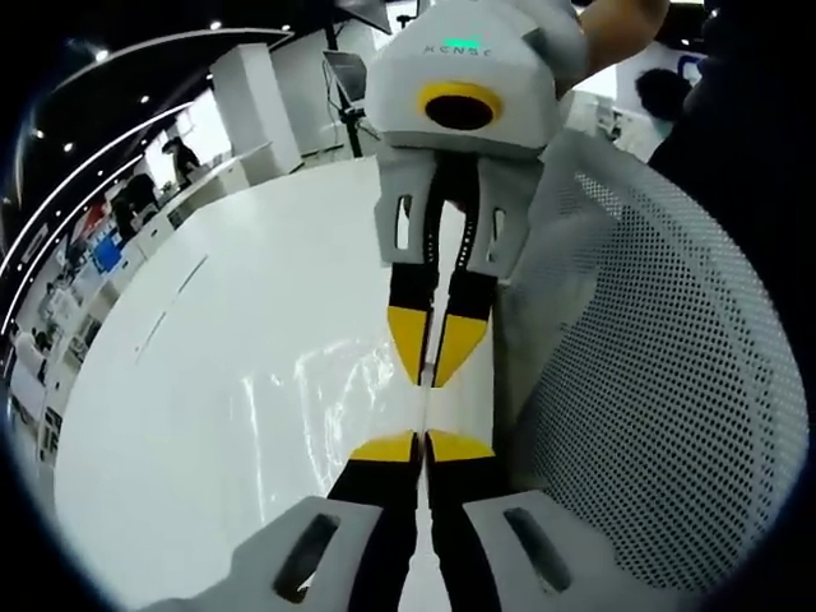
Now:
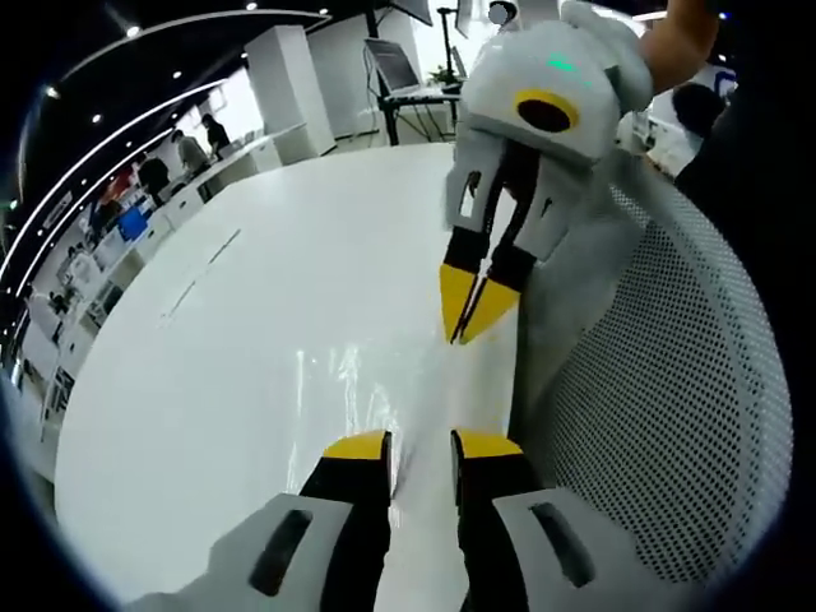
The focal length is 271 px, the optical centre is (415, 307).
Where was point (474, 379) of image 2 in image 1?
[443, 389]
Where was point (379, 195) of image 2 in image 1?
[340, 208]
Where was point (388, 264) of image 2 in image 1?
[349, 277]
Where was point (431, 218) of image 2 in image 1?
hidden
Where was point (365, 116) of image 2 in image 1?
[328, 131]
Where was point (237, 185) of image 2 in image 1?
[204, 210]
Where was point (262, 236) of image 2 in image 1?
[227, 259]
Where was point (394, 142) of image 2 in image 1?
[357, 154]
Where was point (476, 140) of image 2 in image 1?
moved
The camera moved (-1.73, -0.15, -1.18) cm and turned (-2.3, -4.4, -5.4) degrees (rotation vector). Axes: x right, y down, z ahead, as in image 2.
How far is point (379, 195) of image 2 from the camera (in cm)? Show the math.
Match in image 1: (340, 208)
Lens distortion: small
Corrected for the turn = (340, 208) rotated by (2.3, 4.4, 5.4) degrees = (371, 192)
Shift in x = 371 - 379 = -8 px, too small to triangulate
Depth by eye ~ 48.1 cm
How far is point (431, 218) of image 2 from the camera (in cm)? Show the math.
Match in image 1: hidden, so can't triangulate
Depth by eye ~ 39.2 cm
